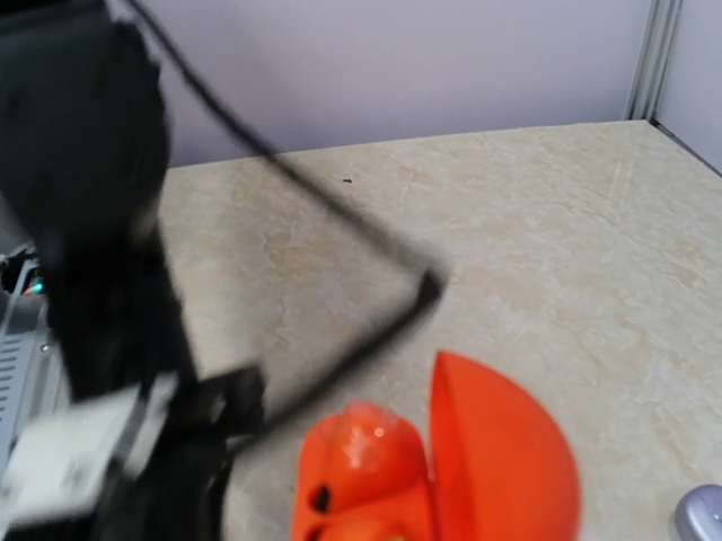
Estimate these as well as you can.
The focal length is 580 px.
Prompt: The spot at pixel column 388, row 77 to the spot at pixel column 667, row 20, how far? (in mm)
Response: 431 millimeters

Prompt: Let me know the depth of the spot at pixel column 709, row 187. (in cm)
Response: 65.2 centimeters

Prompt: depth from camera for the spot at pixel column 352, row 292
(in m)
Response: 0.509 meters

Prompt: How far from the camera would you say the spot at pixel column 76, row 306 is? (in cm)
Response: 20.9 centimeters

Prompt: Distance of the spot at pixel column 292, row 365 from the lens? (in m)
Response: 0.443 meters

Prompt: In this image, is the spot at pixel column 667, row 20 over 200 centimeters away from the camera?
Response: no

